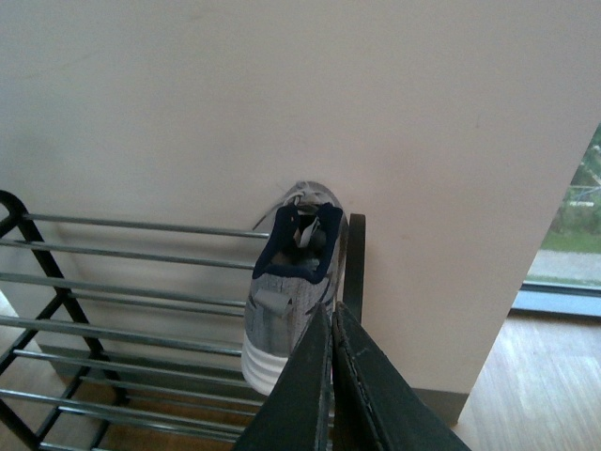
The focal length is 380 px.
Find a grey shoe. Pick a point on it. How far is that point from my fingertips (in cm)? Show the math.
Where the fingertips would meet: pixel (330, 314), depth ≈ 10.0 cm
Grey shoe: pixel (291, 279), depth ≈ 27.8 cm
Forward = object depth − fingertip depth = 27.8 − 10.0 = 17.8 cm
Right of the fingertips ≈ -1.5 cm
Down from the fingertips ≈ 1.4 cm
Straight-line distance = √(forward² + right² + down²) = √(17.8² + (-1.5)² + 1.4²) = 17.9 cm
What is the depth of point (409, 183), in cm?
46.3
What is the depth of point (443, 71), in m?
0.388
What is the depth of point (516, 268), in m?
0.517
